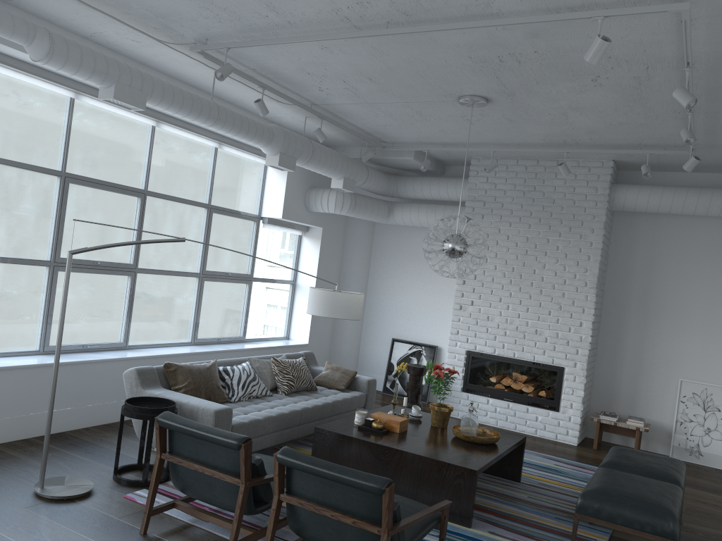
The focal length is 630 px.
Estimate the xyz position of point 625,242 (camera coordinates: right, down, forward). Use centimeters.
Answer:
(314, -33, 741)

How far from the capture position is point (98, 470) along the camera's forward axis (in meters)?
4.44

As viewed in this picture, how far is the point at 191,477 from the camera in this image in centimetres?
354

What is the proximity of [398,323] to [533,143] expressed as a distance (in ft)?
10.6

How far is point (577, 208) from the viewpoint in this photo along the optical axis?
7121mm

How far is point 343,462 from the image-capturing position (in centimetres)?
469

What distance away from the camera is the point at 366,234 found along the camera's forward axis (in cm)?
894

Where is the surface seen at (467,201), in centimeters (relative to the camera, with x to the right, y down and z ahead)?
(132, -86, 775)

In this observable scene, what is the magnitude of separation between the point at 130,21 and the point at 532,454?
533 cm

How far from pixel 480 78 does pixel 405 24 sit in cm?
107

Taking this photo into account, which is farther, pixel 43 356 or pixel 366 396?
pixel 366 396

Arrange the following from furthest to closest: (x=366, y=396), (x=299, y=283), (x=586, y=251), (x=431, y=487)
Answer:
(x=299, y=283), (x=586, y=251), (x=366, y=396), (x=431, y=487)

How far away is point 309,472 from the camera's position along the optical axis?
304 centimetres

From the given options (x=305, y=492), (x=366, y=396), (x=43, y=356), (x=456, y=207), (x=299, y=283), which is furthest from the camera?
(x=299, y=283)

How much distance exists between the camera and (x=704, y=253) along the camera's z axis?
702 centimetres

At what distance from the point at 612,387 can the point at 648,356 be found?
0.55 metres

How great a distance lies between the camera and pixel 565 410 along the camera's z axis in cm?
706

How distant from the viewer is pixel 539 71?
450cm

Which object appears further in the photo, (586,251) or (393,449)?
(586,251)

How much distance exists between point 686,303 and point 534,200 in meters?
2.06

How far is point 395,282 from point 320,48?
184 inches

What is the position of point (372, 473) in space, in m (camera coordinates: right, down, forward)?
(0.08, 1.48, 4.57)

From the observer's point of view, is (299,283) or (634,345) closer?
(634,345)
